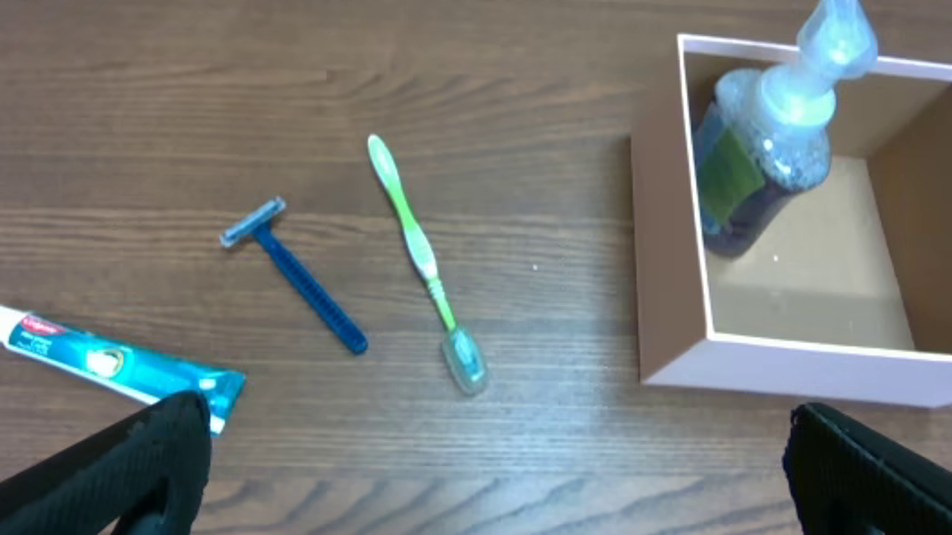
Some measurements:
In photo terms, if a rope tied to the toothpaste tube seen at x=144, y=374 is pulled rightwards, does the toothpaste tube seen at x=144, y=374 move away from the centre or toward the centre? Toward the centre
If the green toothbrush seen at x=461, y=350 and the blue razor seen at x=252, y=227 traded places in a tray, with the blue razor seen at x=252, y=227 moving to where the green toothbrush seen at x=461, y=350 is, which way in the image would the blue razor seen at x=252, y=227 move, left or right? Right
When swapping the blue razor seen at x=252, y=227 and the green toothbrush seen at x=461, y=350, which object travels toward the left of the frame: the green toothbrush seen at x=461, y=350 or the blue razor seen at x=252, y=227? The green toothbrush
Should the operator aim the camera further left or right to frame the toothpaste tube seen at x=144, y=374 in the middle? Left
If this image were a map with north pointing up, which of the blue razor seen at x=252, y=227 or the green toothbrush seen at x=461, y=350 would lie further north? The blue razor
